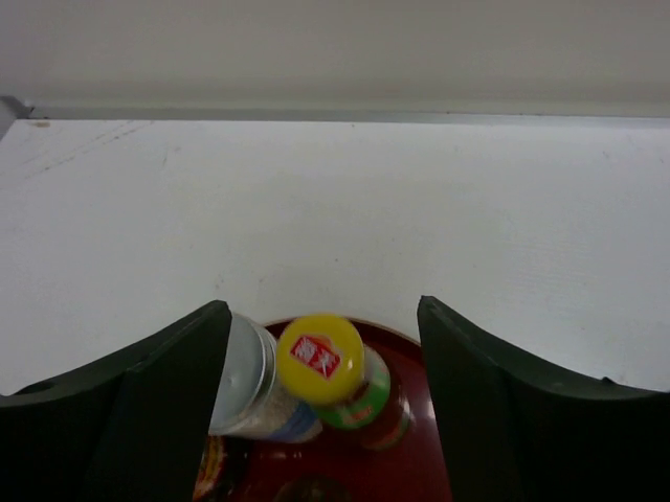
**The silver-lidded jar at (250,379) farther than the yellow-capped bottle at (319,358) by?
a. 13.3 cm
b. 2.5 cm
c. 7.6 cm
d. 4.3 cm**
d

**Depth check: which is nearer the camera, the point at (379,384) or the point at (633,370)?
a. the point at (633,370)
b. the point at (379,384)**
b

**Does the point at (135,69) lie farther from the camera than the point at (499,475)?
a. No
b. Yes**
b

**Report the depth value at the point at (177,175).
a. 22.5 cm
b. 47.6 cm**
b

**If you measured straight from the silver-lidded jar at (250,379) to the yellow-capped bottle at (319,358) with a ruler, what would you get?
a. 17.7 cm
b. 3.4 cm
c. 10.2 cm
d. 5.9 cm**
d

